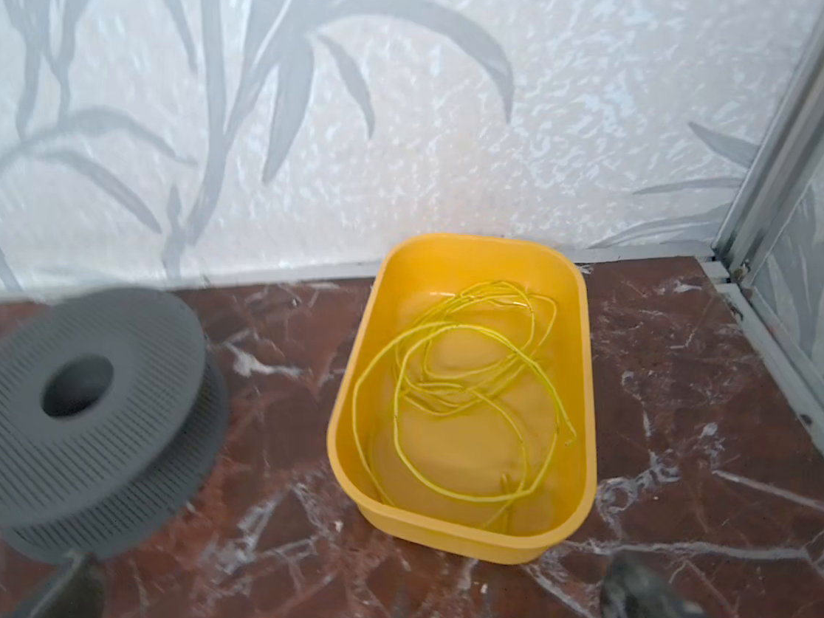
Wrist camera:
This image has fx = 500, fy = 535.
Find the distance between the yellow tub at (x=453, y=538) and the camera. Use millimetres. Digits only. 302
How far do I shift left or right to line up with the grey spool at (x=84, y=450) in millimetres? left: 177
left shift needed to align gripper with the yellow tub at (x=453, y=538)? no
how much further forward from fingertips to the grey spool at (x=84, y=450)
Use millimetres. Digits only. 202
